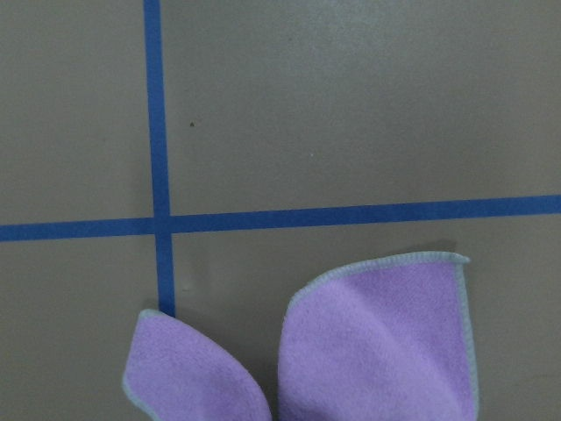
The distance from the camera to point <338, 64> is 22.6 cm.
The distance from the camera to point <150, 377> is 22.2 cm.
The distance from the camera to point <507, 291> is 22.1 cm.
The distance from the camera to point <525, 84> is 21.8 cm.
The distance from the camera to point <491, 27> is 21.9 cm.
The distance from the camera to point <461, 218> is 22.2 cm.
